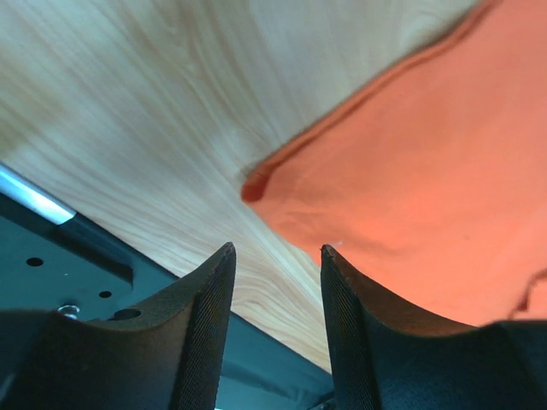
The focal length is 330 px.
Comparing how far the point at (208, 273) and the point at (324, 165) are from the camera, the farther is the point at (324, 165).
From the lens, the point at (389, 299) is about 87 millimetres away.
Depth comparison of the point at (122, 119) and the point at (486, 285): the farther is the point at (486, 285).
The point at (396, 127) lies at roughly 171 millimetres from the camera.
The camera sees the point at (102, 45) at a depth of 109 millimetres.
